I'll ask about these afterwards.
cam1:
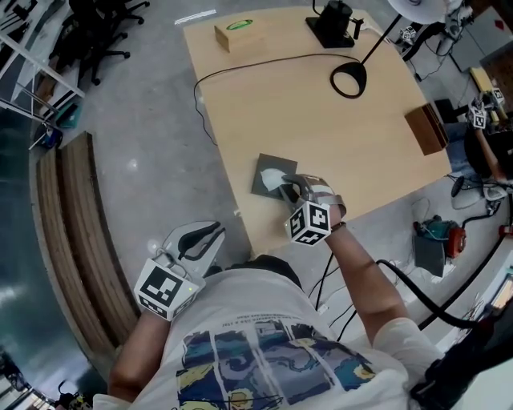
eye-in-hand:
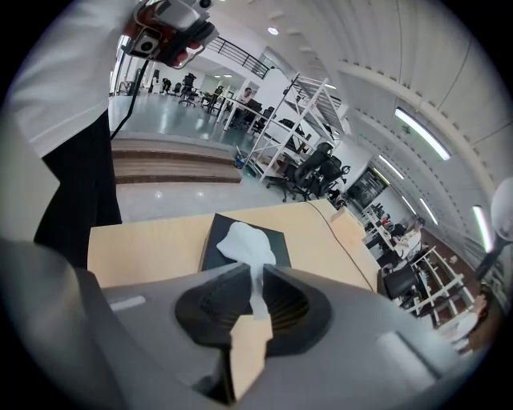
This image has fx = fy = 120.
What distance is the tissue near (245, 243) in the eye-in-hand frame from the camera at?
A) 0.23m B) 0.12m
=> B
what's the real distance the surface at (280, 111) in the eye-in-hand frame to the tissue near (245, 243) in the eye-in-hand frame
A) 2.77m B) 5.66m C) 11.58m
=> B
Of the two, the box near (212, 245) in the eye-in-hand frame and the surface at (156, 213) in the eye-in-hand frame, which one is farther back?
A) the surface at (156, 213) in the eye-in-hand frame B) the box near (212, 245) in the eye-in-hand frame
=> A
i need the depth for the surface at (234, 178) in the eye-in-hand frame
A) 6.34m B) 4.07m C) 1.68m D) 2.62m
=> C
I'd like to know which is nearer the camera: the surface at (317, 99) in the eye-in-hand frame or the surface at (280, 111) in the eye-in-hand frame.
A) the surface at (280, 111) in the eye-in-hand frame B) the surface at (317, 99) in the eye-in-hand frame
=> B
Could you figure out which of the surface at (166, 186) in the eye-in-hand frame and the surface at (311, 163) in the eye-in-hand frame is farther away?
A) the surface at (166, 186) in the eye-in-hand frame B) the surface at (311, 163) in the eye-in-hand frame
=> B
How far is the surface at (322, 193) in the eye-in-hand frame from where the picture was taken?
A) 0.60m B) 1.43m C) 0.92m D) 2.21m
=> D
